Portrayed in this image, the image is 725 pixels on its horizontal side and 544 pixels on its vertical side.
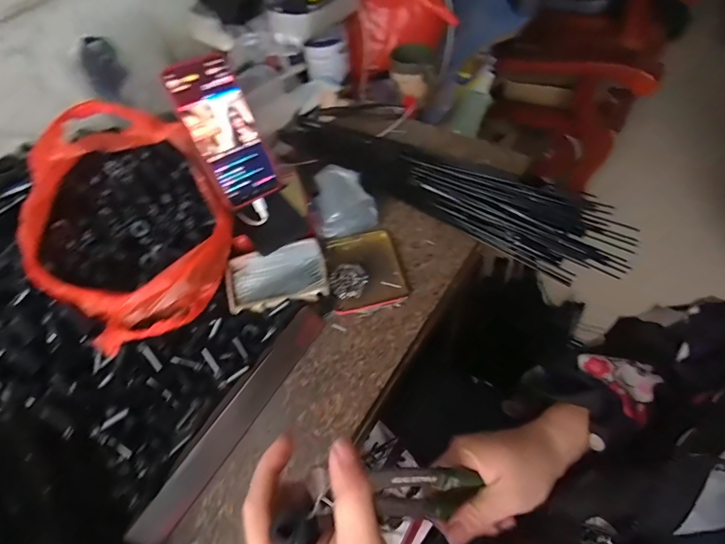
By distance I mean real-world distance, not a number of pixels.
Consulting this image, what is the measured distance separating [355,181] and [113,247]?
0.334 meters

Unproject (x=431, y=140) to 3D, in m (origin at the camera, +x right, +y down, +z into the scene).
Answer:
(0.122, -0.233, 0.664)

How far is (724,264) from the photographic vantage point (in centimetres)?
128.9

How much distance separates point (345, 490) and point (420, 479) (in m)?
0.067

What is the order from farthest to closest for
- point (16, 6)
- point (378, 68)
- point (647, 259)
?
point (647, 259), point (378, 68), point (16, 6)

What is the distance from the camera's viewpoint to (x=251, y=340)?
0.465 m

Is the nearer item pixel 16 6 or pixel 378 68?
pixel 16 6

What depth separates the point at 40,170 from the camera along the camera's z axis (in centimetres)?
41.8

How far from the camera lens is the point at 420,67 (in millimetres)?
724

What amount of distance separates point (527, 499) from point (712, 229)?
1518 millimetres

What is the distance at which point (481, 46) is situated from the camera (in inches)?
47.40

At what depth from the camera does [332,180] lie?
561 mm

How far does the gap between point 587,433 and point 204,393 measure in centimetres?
38.7

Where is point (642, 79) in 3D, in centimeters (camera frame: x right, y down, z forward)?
(77.3, -53.0, 103.2)

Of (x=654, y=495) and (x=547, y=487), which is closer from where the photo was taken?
(x=654, y=495)

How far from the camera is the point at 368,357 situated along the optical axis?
45.6 cm

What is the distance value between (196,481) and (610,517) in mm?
373

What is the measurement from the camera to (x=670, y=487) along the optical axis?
0.687 feet

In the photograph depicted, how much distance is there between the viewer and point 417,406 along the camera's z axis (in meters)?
0.656

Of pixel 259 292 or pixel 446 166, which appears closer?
pixel 259 292

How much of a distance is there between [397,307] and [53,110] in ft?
2.004

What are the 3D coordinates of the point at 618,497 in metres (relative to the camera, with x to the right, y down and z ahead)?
(0.159, 0.140, 0.232)

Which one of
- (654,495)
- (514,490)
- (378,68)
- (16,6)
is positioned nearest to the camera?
(654,495)
